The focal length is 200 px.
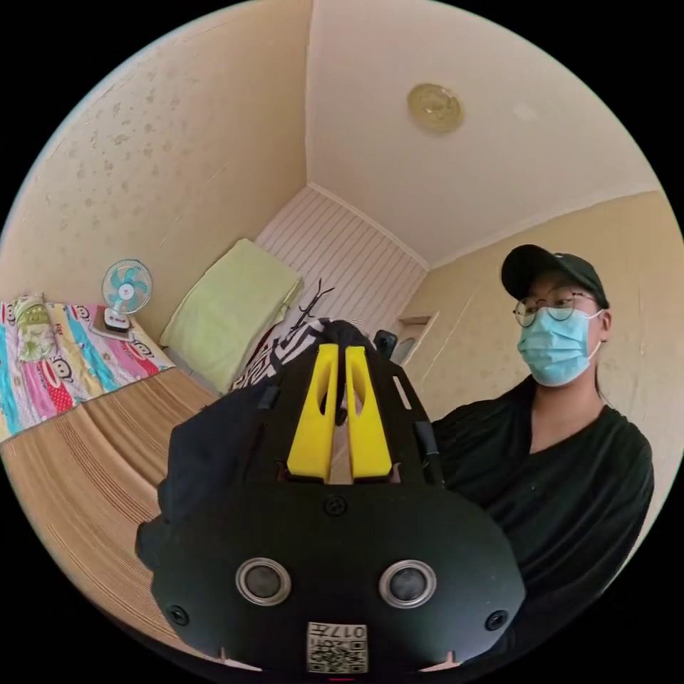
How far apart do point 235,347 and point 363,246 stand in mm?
2043

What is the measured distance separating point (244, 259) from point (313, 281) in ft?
2.886

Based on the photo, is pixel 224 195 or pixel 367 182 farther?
pixel 367 182

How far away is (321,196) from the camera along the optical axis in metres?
2.413

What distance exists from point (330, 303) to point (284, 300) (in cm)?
57.4

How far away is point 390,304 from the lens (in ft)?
8.457

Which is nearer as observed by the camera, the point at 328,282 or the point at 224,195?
the point at 224,195

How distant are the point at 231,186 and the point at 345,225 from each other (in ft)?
5.169

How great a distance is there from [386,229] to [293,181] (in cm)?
146.5

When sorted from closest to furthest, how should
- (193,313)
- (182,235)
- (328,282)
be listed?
(182,235) → (193,313) → (328,282)

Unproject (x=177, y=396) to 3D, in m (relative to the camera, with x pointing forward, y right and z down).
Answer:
(0.863, -0.950, 0.276)

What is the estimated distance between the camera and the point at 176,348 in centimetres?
170.8

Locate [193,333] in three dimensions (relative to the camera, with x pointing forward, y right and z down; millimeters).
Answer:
(1771, -1644, -153)

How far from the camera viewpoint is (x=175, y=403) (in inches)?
31.95

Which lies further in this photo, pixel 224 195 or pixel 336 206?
pixel 336 206

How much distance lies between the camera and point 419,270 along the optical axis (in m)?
2.651

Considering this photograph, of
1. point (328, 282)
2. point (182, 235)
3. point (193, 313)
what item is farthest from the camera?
point (328, 282)

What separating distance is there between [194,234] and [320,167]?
1.797m

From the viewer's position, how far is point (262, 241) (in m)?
2.308

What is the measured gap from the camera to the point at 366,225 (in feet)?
8.271

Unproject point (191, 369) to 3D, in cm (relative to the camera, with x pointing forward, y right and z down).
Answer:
(177.9, -169.0, 23.9)

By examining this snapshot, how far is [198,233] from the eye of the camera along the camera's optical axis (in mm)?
1380

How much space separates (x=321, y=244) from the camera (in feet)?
7.984
